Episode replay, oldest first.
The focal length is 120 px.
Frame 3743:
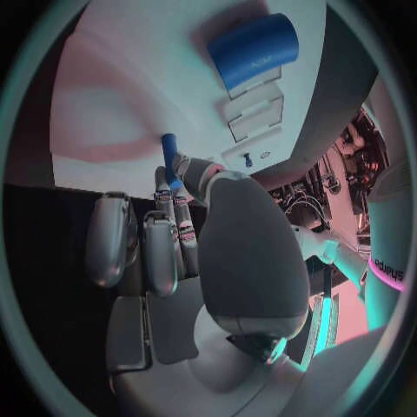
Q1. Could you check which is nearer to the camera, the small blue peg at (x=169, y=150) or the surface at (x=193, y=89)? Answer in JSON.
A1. {"result": "surface at (x=193, y=89)"}

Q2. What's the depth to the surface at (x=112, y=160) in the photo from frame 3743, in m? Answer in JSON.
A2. {"result_m": 0.125}

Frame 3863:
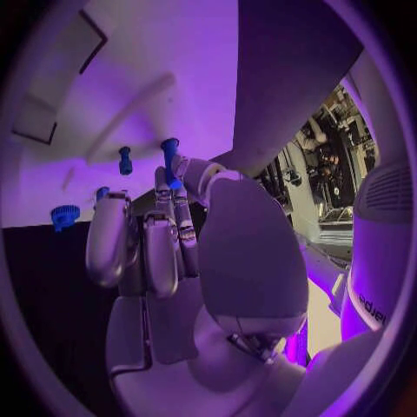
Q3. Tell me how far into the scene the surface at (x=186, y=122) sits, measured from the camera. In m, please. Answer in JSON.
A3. {"result_m": 0.108}

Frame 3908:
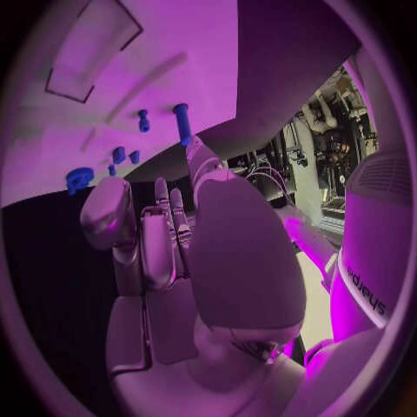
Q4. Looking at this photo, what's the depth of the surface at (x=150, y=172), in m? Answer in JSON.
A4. {"result_m": 0.382}

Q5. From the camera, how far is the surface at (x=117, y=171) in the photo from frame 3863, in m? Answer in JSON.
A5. {"result_m": 0.120}

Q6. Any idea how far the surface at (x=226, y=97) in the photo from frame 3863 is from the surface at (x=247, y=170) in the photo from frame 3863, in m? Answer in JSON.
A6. {"result_m": 0.354}

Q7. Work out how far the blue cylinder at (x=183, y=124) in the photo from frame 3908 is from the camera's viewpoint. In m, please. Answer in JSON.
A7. {"result_m": 0.130}

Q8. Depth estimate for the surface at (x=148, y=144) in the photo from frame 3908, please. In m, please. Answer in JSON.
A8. {"result_m": 0.190}

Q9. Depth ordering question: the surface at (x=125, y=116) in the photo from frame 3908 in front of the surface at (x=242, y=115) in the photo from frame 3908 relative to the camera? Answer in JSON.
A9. {"result": true}

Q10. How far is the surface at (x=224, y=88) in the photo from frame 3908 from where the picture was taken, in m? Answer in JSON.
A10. {"result_m": 0.127}

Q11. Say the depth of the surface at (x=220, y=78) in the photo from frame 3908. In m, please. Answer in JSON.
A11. {"result_m": 0.108}

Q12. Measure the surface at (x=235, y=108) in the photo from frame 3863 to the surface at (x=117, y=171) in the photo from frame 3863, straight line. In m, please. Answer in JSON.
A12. {"result_m": 0.157}

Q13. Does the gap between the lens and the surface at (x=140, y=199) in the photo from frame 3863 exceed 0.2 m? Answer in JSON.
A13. {"result": true}

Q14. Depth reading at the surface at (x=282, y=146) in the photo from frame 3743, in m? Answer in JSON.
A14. {"result_m": 0.211}

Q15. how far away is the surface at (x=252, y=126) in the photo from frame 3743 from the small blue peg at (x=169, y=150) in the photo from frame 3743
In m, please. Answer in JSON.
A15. {"result_m": 0.101}

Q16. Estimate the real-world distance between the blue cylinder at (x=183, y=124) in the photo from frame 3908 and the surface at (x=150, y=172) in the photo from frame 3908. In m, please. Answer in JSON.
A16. {"result_m": 0.304}

